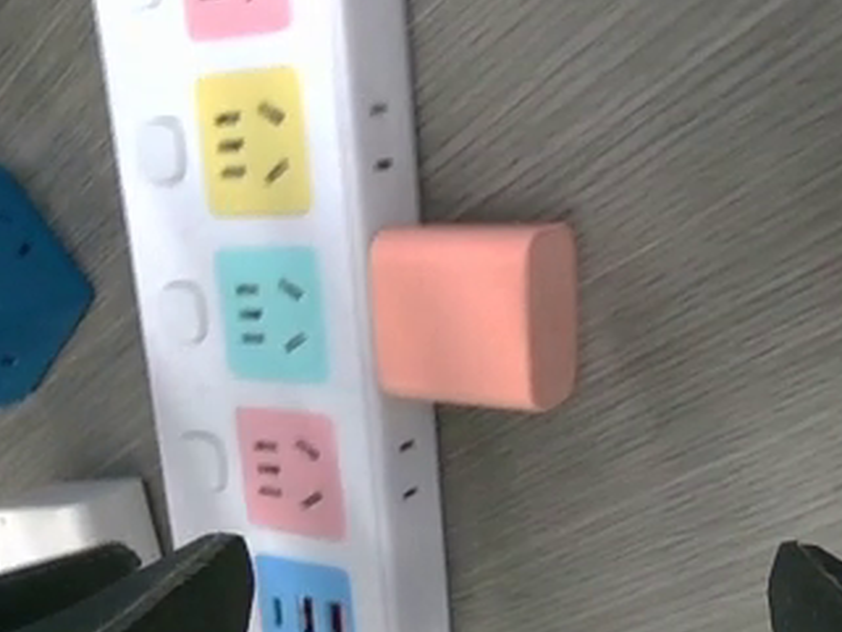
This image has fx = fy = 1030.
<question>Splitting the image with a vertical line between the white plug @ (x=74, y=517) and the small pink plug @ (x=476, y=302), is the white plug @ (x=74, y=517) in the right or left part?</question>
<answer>left</answer>
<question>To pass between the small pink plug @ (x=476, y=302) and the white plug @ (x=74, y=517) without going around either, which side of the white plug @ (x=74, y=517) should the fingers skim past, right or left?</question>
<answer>right</answer>
